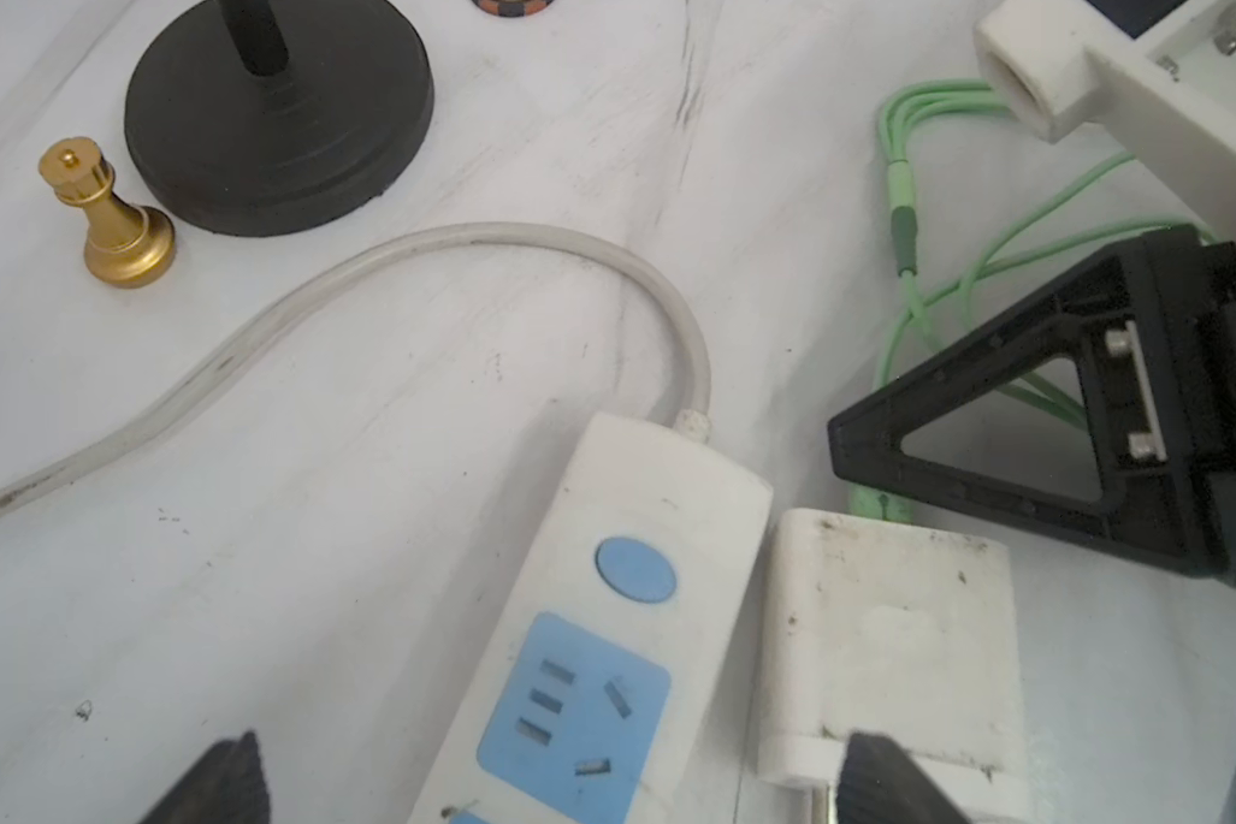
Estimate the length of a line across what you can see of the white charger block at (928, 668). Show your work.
Actual size ≈ 5.7 cm
Edges: (762, 645), (1020, 682)
Size in the image = √((1020 − 762)² + (682 − 645)²) = 261 px
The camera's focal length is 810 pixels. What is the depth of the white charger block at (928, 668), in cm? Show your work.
Distance from the camera = focal length × actual size ÷ size in the image = 810 × 5.7 ÷ 261 = 17.7 cm
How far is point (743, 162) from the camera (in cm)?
29.0
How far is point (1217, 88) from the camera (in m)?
0.177
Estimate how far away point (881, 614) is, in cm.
18.7
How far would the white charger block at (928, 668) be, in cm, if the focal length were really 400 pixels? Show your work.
Distance from the camera = focal length × actual size ÷ size in the image = 400 × 5.7 ÷ 261 = 8.7 cm
